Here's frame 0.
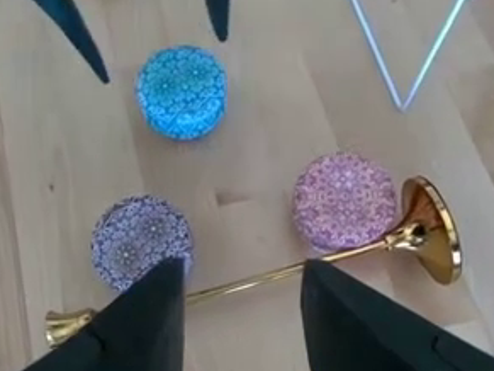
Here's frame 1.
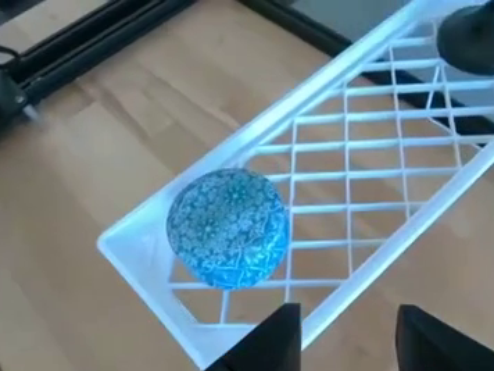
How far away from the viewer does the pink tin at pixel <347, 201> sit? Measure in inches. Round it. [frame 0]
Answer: Depth: 13in.
